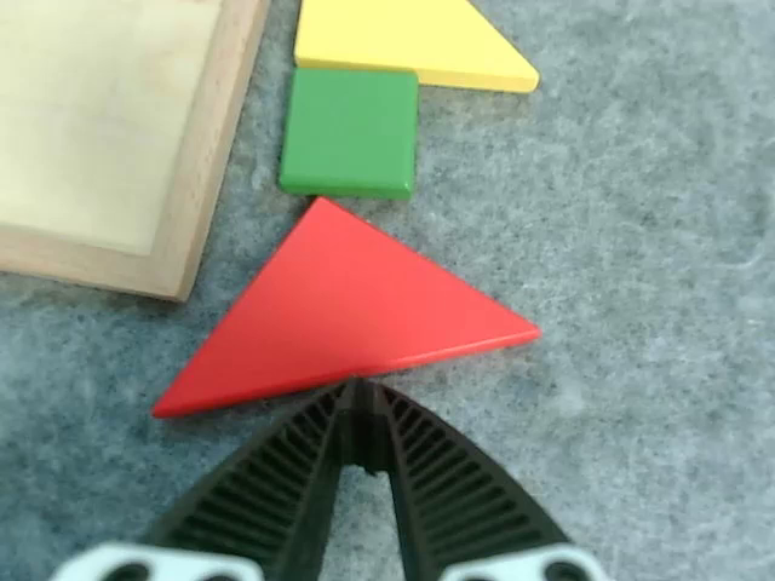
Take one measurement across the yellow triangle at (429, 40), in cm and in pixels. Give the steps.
True size: about 5.9 cm
Opposite edges: (298, 30), (514, 48)
Apparent size = sqrt((514 - 298)^2 + (48 - 30)^2) = 217 px
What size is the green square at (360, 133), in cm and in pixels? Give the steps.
True size: about 3.4 cm
Opposite edges: (285, 130), (415, 136)
Apparent size = sqrt((415 - 285)^2 + (136 - 130)^2) = 130 px
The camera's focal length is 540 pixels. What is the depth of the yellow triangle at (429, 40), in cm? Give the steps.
Distance from the camera = focal length * true size / apparent size = 540 * 5.9 / 217 = 14.7 cm
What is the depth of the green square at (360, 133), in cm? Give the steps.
Distance from the camera = focal length * true size / apparent size = 540 * 3.4 / 130 = 14.1 cm
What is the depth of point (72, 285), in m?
0.140
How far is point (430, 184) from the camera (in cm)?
14.9
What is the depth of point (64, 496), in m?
0.128
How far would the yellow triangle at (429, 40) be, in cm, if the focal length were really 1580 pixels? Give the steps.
Distance from the camera = focal length * true size / apparent size = 1580 * 5.9 / 217 = 43.0 cm
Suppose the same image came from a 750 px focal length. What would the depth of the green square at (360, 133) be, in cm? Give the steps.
Distance from the camera = focal length * true size / apparent size = 750 * 3.4 / 130 = 19.6 cm
